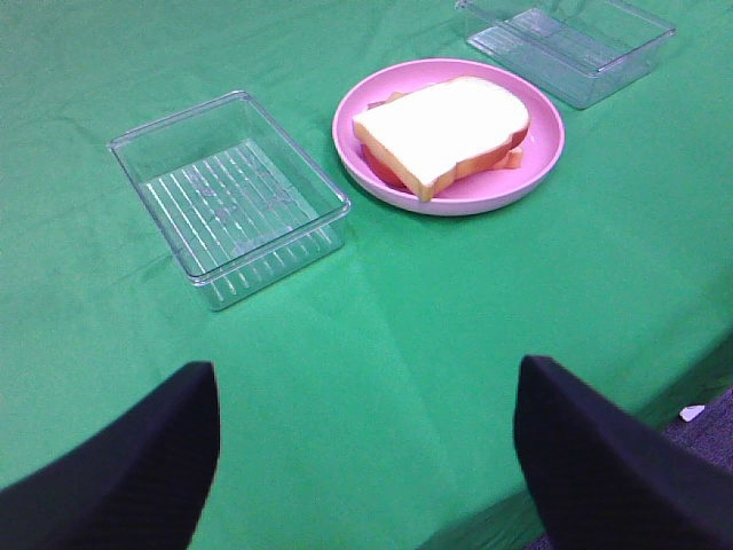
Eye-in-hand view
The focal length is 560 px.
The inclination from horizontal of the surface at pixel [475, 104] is 3 degrees.
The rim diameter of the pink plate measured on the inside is 18.8 centimeters.
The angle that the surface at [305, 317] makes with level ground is 0 degrees.
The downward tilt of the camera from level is 52 degrees.
